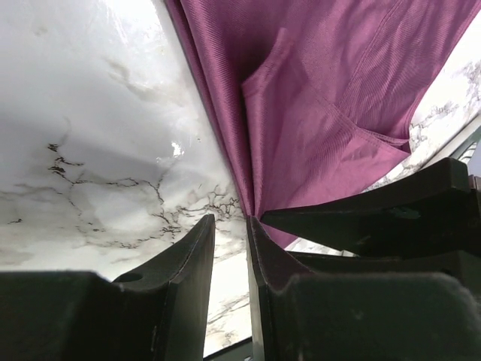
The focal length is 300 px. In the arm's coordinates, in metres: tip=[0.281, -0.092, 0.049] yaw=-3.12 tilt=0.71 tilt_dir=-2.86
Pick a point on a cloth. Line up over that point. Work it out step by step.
Cloth: at (313, 86)
Going straight down, the gripper lands at: (191, 185)
Offset right in the image ~ 0.096 m
Offset up in the image ~ 0.035 m
Image right, in the arm's axes = (cos(yaw), sin(yaw)) = (cos(-3.12), sin(-3.12)) = (-1.000, -0.022)
Image up, in the arm's axes = (-sin(yaw), cos(yaw)) = (0.022, -1.000)
Move = offset right * image right + offset up * image up = 0.096 * (-1.000, -0.022) + 0.035 * (0.022, -1.000) = (-0.095, -0.037) m
Goal = tip + move = (0.281, -0.092) + (-0.095, -0.037) = (0.186, -0.129) m
Distance to move = sqrt((-0.095)**2 + (-0.037)**2) = 0.102 m
Lined up before the move (within 0.02 m)? 0.102 >= 0.02, so no
